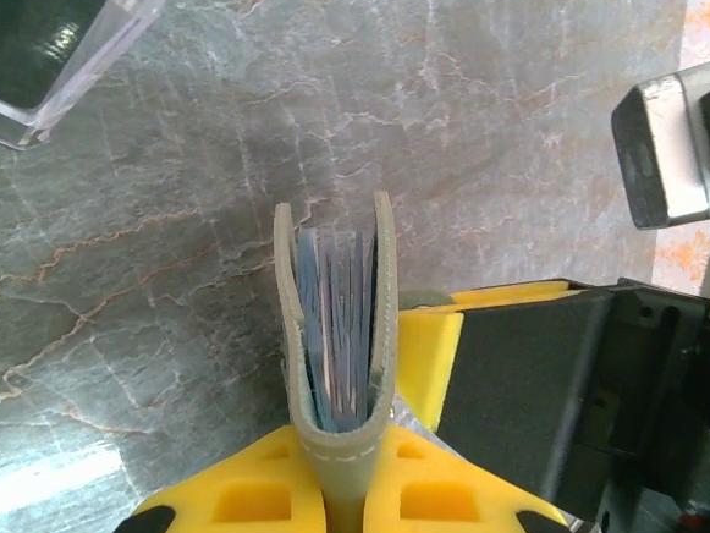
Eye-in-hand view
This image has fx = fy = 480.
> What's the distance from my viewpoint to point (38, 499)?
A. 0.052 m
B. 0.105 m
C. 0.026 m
B
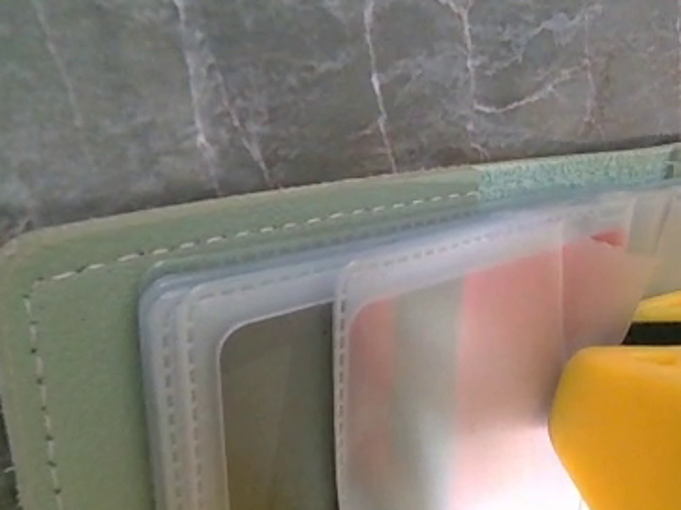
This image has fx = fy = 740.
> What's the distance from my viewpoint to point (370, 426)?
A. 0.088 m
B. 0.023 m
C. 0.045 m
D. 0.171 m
A
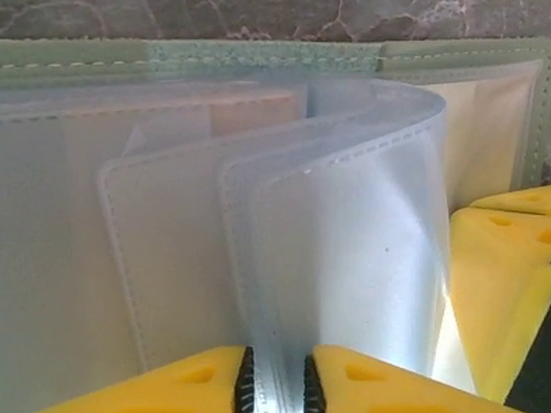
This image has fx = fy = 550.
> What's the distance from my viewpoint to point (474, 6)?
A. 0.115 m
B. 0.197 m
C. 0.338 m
A
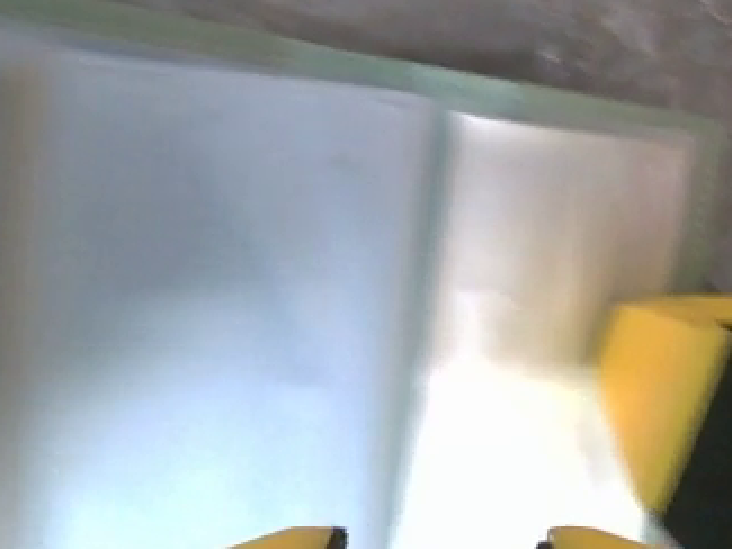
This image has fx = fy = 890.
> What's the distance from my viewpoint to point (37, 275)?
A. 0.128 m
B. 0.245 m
A
